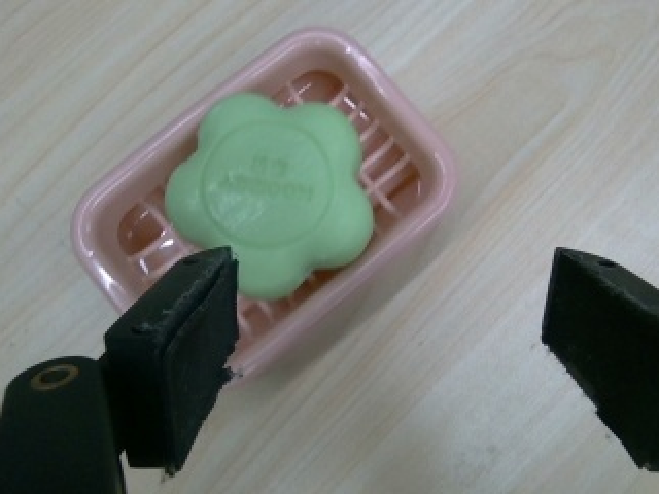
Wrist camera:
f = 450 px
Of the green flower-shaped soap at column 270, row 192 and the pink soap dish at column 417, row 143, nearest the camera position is the green flower-shaped soap.
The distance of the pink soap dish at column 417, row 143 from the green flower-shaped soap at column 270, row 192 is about 59 mm.
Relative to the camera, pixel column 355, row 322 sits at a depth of 180 mm.
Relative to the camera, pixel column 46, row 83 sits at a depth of 195 mm.
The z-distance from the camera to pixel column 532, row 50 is 190 mm.
